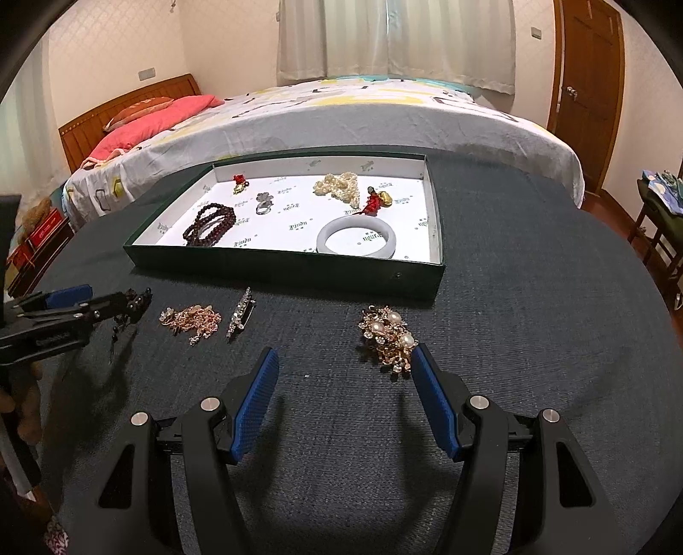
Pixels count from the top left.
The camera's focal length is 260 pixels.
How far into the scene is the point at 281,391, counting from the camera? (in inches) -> 5.7
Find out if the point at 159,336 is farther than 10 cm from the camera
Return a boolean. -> True
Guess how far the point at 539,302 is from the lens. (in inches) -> 6.8
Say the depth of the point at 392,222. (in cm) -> 24.7
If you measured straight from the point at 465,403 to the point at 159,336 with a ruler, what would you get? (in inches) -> 8.6
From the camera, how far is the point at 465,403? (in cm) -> 6.9
